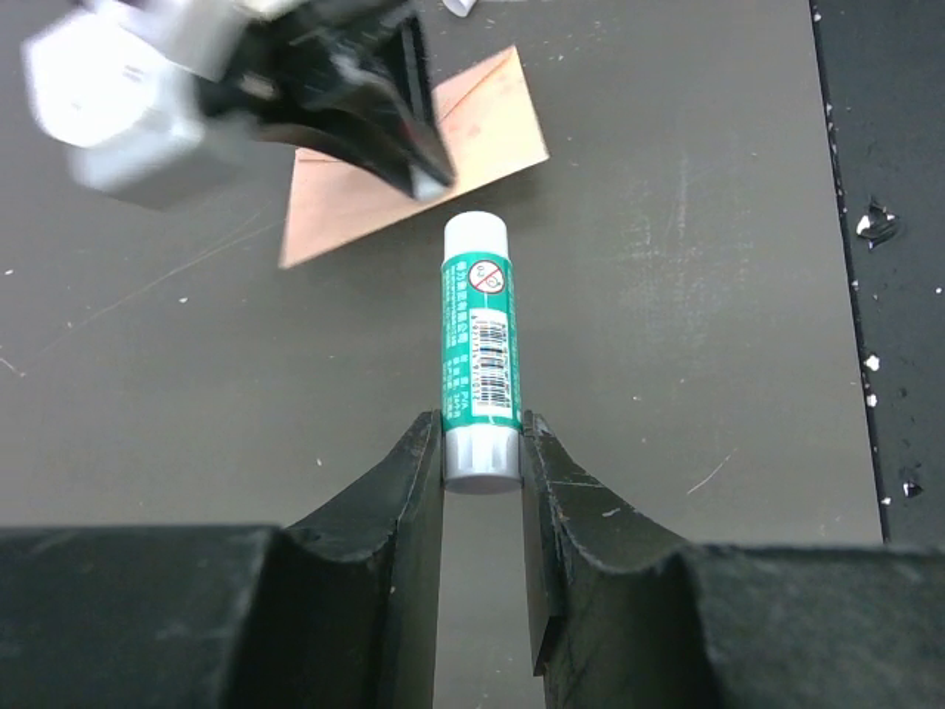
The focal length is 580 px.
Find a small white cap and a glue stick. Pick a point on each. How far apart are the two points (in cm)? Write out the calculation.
Small white cap: at (470, 229), depth ≈ 15.5 cm
Glue stick: at (480, 347), depth ≈ 13.9 cm
Gap across the image ≈ 3.2 cm
Depth gap = 15.5 − 13.9 = 1.6 cm
Distance = √(gap across the image² + depth gap²) = √(3.2² + 1.6²) = 3.6 cm
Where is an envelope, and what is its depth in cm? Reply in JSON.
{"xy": [490, 129], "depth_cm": 31.3}
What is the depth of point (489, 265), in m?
0.15
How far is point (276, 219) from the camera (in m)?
0.39
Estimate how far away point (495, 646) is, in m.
0.29
